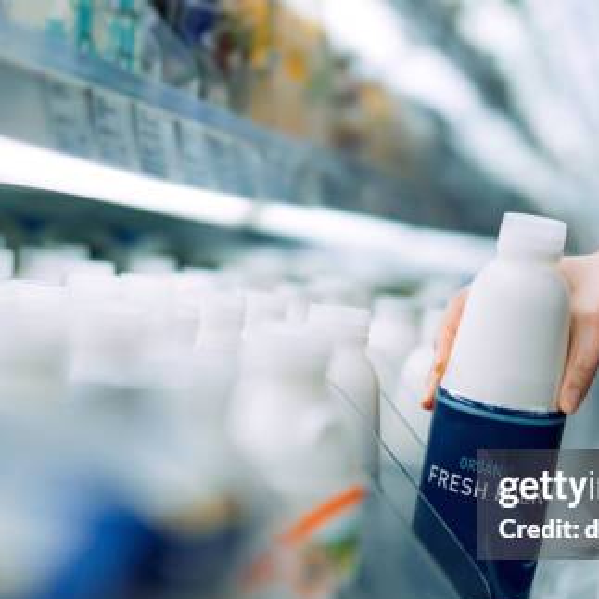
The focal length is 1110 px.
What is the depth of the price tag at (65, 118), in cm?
100.7
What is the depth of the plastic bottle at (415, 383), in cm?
97.7
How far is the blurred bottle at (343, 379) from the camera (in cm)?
82.7
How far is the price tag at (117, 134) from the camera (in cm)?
106.6
